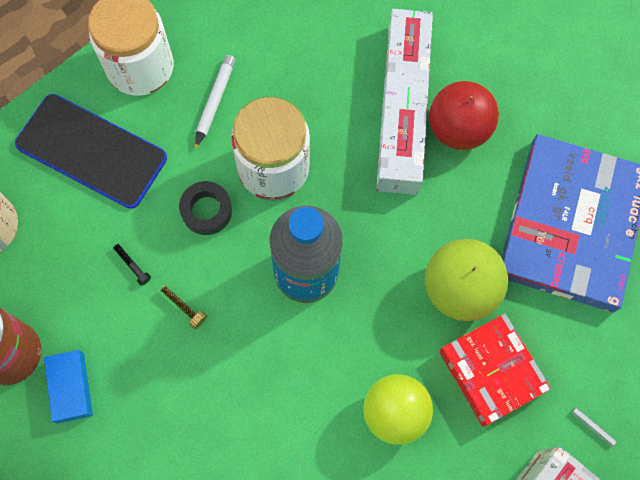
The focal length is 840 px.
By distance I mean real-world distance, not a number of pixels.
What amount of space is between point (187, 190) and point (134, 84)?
133 mm

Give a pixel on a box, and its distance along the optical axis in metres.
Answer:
(405, 102), 0.903 metres

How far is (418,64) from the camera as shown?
91.6cm

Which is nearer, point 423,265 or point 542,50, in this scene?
point 423,265

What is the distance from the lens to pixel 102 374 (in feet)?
2.798

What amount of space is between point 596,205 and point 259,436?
42.5 centimetres

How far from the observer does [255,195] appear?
0.903 meters

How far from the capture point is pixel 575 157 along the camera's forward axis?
2.965 ft

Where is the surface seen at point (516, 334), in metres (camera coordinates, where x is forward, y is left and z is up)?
(0.844, -0.197, -0.095)

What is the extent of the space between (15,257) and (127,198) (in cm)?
13.2

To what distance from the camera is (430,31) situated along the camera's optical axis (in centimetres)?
92.8

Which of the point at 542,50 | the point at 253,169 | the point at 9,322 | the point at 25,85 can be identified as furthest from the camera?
the point at 25,85

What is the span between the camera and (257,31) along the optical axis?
97.0cm

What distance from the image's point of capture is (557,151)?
90.5 centimetres

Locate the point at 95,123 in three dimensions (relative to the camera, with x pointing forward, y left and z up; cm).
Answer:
(92.5, 24.7, 12.8)

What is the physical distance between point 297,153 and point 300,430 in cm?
27.5

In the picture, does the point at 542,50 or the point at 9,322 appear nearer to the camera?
the point at 9,322

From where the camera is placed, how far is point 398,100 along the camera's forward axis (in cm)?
90.3

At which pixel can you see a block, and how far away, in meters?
[68, 386], 0.828 meters
